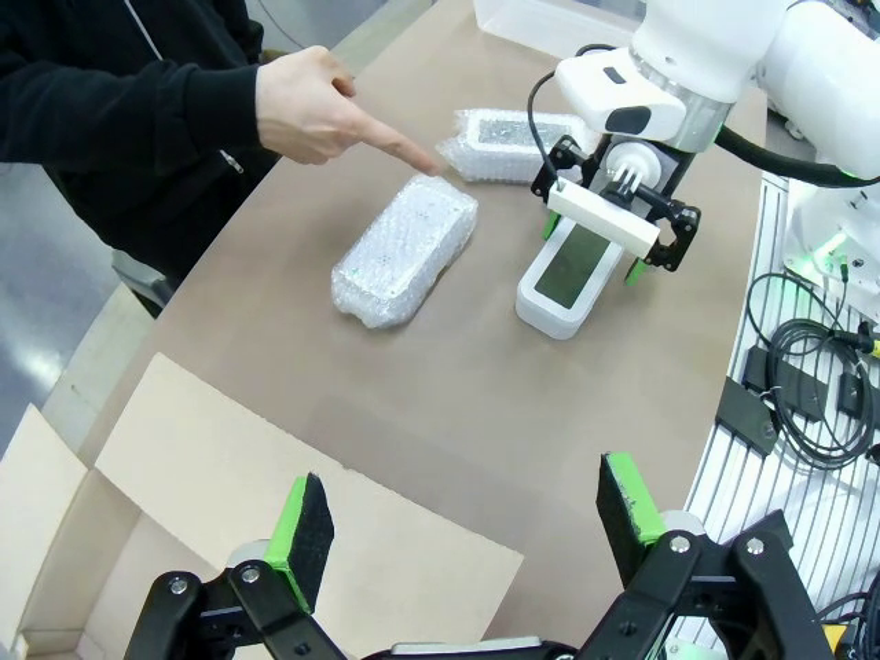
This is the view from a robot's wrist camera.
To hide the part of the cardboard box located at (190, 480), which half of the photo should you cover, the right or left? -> Left
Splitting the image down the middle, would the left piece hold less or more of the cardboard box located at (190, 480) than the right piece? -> More
